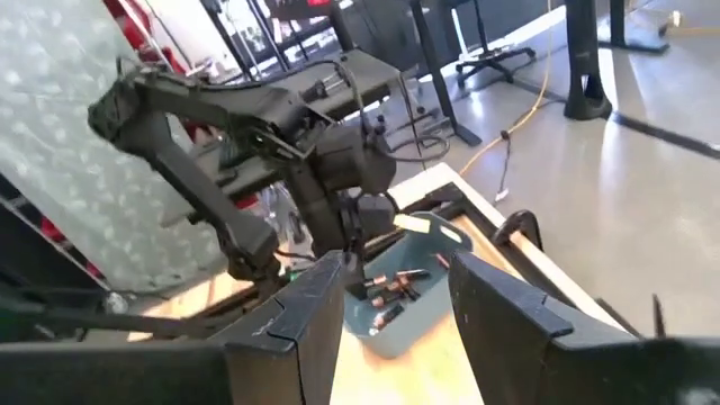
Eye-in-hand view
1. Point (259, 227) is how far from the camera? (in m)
0.585 metres
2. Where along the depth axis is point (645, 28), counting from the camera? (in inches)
105.0 inches
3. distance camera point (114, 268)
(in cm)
229.4 centimetres
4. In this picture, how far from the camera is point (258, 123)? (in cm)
36.6 centimetres
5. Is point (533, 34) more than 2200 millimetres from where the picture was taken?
Yep
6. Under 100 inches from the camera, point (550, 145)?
Yep
